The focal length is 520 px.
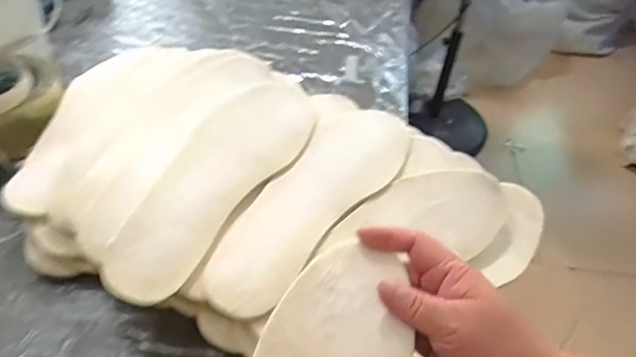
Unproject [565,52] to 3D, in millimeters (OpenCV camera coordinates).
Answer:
(979, -499, 2063)

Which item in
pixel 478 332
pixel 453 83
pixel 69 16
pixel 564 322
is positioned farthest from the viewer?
pixel 453 83

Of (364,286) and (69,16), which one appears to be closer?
(364,286)

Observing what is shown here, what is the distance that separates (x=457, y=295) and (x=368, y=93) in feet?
1.27

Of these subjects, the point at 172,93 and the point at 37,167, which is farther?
the point at 172,93

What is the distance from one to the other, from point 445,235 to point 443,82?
1.24m

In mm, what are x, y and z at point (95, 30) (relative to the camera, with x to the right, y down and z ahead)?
(-314, -210, 737)

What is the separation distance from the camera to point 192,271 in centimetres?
40.5

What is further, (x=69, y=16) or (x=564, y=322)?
(x=564, y=322)

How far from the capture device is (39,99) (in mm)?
550

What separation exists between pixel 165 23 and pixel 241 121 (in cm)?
35.5

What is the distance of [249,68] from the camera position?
0.55 meters

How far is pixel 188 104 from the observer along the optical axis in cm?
51.5

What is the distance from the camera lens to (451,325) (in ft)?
1.03

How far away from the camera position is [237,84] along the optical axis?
53.5 centimetres

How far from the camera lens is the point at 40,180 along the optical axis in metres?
0.46

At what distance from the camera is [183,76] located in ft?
1.80

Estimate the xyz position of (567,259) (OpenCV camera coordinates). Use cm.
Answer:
(89.9, 29.1, 187.4)

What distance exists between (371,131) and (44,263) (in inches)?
12.78

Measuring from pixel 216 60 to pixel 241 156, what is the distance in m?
0.15

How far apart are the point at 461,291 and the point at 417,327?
0.117ft

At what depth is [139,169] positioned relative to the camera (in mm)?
446

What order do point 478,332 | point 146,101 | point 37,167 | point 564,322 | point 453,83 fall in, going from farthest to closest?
point 453,83 > point 564,322 > point 146,101 > point 37,167 > point 478,332
